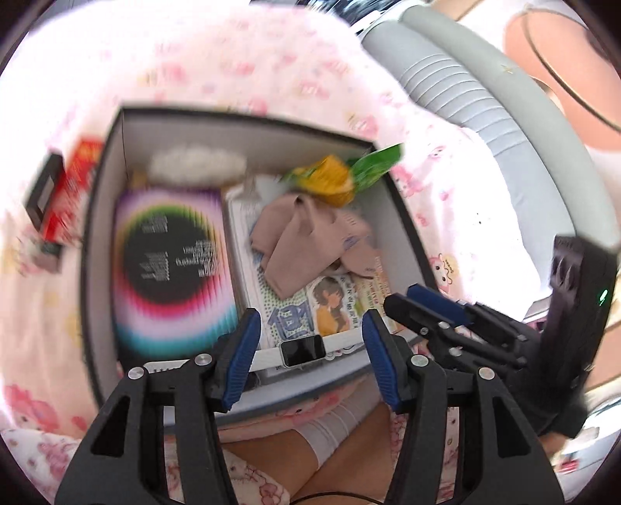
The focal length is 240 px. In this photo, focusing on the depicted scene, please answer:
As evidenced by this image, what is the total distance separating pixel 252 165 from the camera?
27.9cm

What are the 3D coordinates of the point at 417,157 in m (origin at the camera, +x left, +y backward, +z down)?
(-0.265, -0.503, -0.238)

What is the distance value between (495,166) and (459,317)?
2.475 feet

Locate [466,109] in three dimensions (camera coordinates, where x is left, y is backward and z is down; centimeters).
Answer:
(-61.1, -64.0, -55.9)

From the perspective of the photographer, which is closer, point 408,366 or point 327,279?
point 408,366

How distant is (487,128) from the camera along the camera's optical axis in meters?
0.597

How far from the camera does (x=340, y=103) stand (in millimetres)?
516

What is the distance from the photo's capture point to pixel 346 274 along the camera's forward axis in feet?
0.967

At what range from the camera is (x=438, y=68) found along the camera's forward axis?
688 millimetres

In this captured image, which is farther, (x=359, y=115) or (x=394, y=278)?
(x=359, y=115)

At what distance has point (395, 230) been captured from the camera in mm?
308

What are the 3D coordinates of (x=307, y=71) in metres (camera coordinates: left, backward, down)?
(0.003, -0.532, -0.521)

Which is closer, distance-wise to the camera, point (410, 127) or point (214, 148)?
point (214, 148)

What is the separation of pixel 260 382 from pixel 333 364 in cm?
8.2

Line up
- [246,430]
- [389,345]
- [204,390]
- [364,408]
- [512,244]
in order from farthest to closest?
[512,244], [364,408], [246,430], [389,345], [204,390]

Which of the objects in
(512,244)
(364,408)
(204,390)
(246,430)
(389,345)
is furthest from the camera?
(512,244)

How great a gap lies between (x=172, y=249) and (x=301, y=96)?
1.527 feet

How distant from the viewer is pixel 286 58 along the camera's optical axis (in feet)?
1.741

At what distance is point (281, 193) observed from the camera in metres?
0.291

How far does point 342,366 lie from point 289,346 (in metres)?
0.067

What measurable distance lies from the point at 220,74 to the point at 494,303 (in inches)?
30.77

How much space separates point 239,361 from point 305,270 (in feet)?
0.560

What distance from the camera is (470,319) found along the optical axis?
175 millimetres
